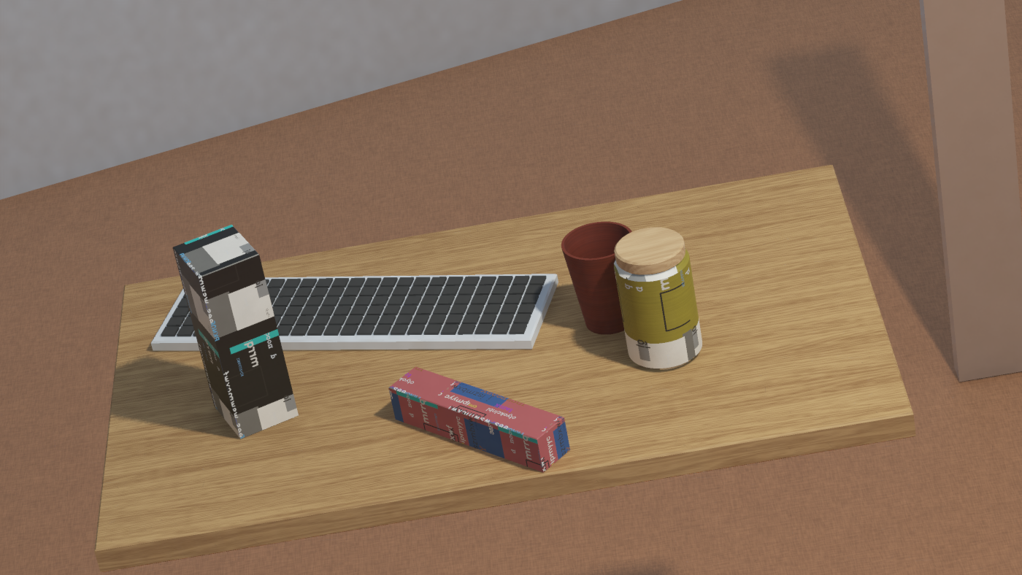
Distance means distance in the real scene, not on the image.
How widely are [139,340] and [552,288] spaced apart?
1.530 feet

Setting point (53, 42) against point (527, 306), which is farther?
point (53, 42)

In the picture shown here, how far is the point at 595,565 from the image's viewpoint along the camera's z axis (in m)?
4.221

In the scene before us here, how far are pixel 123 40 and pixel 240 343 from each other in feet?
8.668

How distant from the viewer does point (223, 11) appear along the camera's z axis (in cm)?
546.9

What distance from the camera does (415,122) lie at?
550.2cm

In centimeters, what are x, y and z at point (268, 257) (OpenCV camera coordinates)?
(-44.3, -5.4, 515.2)

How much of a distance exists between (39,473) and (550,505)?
2.934ft

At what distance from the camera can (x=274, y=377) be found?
292.5 centimetres

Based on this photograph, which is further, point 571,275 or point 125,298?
point 125,298

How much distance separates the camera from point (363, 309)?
3.086 m

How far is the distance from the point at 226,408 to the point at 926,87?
263.0 cm

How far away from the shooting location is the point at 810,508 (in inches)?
167.41

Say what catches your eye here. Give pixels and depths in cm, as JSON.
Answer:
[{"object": "keyboard", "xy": [393, 313], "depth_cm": 306.9}, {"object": "jar", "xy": [657, 298], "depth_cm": 286.8}]

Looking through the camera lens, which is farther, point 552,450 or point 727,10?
point 727,10

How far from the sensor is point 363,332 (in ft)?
9.992

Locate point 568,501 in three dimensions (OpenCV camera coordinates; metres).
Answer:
(0.089, 0.331, 4.367)

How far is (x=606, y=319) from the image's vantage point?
117.40 inches
